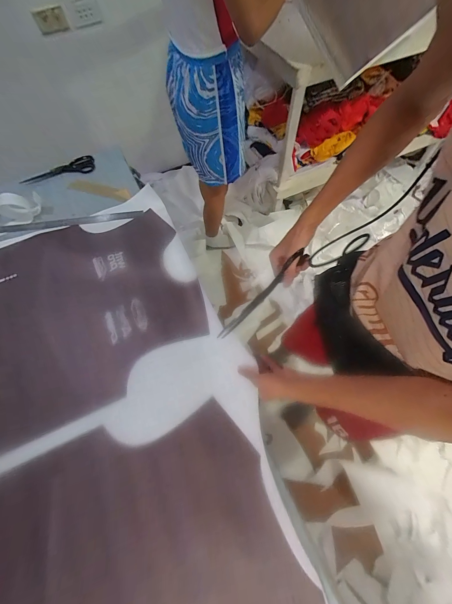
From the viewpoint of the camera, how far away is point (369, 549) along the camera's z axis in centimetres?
96.7

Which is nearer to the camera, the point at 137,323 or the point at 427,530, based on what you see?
the point at 137,323

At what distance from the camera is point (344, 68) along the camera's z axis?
948mm

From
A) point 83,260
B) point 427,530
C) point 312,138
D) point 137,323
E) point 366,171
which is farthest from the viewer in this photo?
point 312,138

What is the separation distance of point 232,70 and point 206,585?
124.8cm

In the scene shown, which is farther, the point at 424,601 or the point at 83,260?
the point at 424,601

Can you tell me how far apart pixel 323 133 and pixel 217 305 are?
1.03 metres

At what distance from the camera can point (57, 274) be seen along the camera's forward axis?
2.382 ft

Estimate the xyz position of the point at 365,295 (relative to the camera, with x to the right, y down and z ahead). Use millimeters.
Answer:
(233, -10, 426)

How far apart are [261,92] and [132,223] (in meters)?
1.18

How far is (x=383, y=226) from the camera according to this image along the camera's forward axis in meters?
1.58

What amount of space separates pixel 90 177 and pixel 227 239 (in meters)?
0.81

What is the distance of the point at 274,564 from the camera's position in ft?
1.48

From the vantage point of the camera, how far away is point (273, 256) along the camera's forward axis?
0.51m

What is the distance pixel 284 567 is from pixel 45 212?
3.708 feet

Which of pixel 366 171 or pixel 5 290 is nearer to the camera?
pixel 366 171

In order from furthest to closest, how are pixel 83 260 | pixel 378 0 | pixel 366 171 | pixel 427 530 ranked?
pixel 427 530 → pixel 378 0 → pixel 83 260 → pixel 366 171

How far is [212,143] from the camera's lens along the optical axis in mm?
936

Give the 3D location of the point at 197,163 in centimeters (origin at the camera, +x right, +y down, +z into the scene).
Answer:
(-11.3, -55.7, 102.8)

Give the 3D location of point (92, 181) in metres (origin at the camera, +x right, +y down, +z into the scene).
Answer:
(-0.479, -0.431, 0.917)

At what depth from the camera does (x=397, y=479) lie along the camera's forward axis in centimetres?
105.8

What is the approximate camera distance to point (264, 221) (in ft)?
5.05

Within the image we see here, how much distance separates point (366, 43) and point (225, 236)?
3.172 feet
